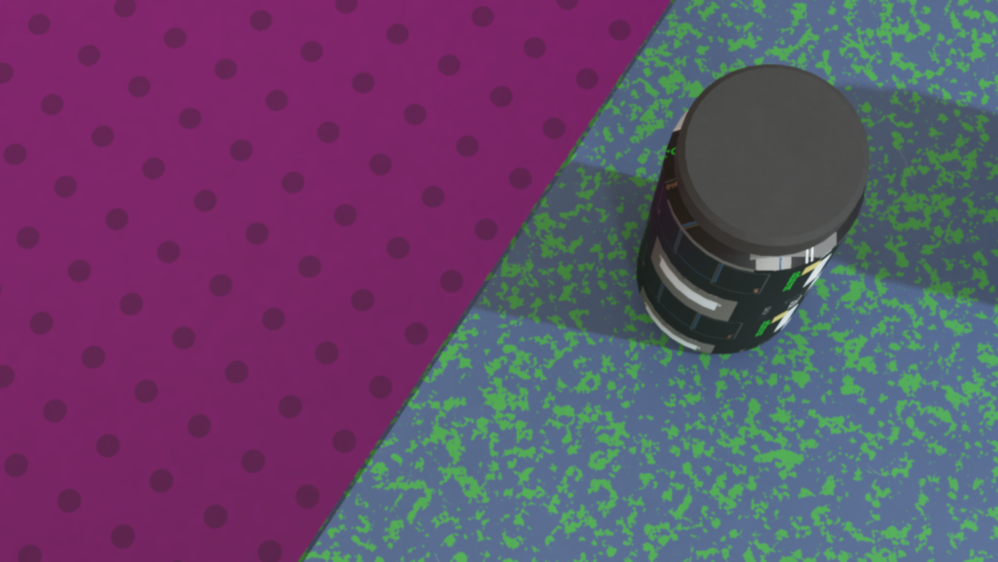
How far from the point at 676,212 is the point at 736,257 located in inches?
0.90

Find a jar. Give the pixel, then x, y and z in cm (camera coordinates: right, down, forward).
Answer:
(750, 206), at (7.3, -2.2, 51.4)

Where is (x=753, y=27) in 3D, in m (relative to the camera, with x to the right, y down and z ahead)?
(0.098, -0.098, 0.682)

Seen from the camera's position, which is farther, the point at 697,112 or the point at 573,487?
the point at 573,487

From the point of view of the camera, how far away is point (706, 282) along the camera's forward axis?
56.0 cm

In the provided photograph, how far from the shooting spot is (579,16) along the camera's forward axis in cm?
133.1

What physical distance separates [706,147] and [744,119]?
1.4 cm

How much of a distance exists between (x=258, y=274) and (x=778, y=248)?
807 millimetres

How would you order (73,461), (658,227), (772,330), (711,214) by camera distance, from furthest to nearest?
(73,461) > (772,330) > (658,227) > (711,214)

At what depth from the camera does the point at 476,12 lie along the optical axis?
4.372 feet

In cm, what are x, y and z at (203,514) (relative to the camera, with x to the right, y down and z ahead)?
(-20.7, 16.3, 123.7)

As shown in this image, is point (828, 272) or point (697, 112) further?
point (828, 272)

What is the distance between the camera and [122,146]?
4.286 ft

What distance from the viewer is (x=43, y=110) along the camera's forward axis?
1314 millimetres

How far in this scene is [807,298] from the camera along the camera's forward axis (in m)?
0.654

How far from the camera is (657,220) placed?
1.860 ft

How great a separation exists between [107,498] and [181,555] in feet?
0.218

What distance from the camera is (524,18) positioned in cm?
133.1
